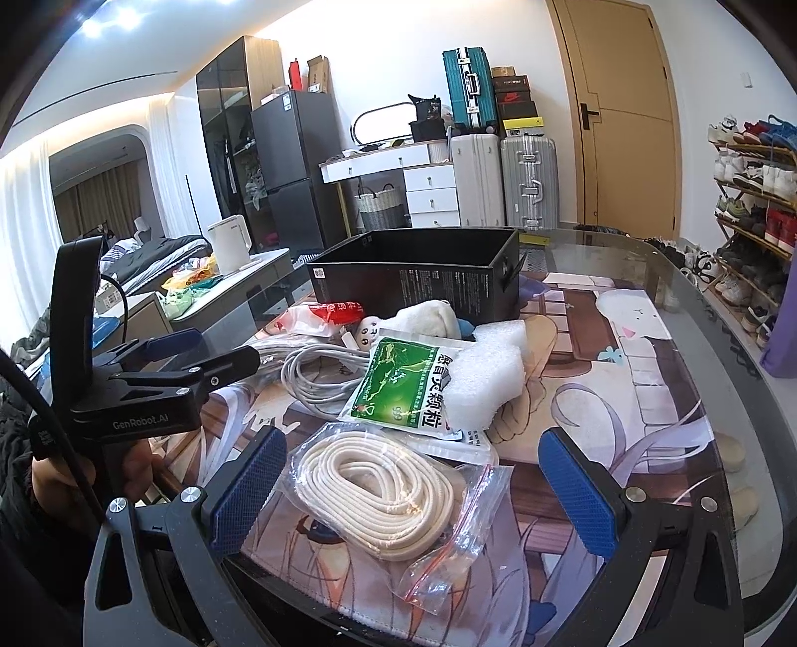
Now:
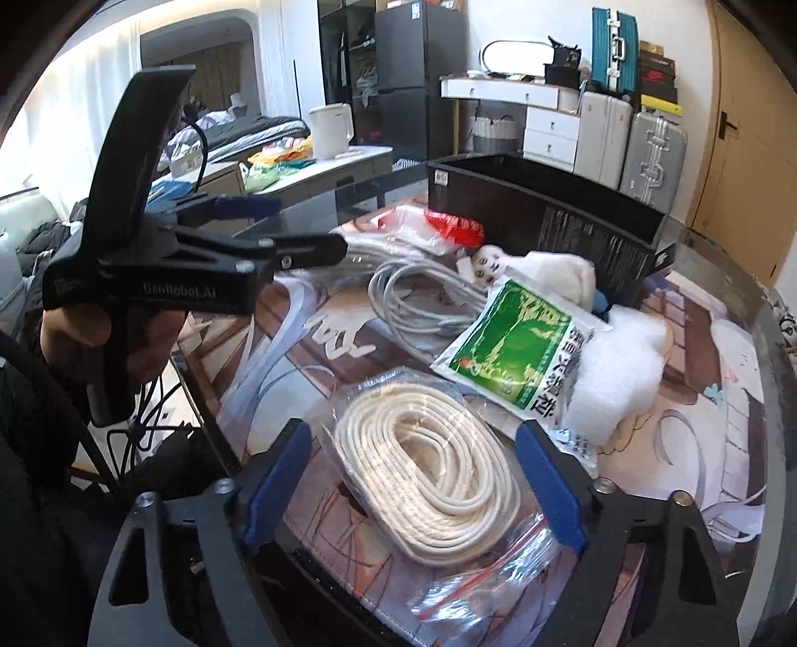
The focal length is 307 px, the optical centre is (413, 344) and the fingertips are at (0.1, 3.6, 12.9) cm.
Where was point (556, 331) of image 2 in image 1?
[426, 362]
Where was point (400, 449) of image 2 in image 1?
[346, 481]
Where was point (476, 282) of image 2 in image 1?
[360, 348]
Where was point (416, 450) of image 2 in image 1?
[358, 478]
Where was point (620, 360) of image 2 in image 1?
[482, 363]
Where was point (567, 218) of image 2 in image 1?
[417, 273]
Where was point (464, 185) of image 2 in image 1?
[337, 273]
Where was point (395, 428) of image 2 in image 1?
[337, 469]
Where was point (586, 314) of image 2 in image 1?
[453, 341]
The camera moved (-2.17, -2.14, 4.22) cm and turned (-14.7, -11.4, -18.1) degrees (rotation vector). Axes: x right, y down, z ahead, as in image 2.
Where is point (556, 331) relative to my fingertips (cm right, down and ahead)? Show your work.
Same point in image 1: (426, 362)
Lens distortion: too large to triangulate
Estimated depth ≈ 13.8 cm
Right of the camera ≈ 7.0 cm
Down from the camera ≈ -0.7 cm
From the fingertips = (right, down, depth) − fingertips = (7.0, -0.7, 13.8) − (0.1, 3.6, 12.9) = (6.9, -4.3, 0.9) cm
Would the fingertips close on that exact spot? no
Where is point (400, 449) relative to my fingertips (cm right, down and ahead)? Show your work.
Same point in image 1: (346, 481)
Lens distortion: too large to triangulate
Estimated depth ≈ 11.2 cm
Right of the camera ≈ -0.5 cm
Down from the camera ≈ 4.0 cm
From the fingertips = (right, down, depth) − fingertips = (-0.5, 4.0, 11.2) − (0.1, 3.6, 12.9) = (-0.6, 0.4, -1.7) cm
Would the fingertips close on that exact spot? yes
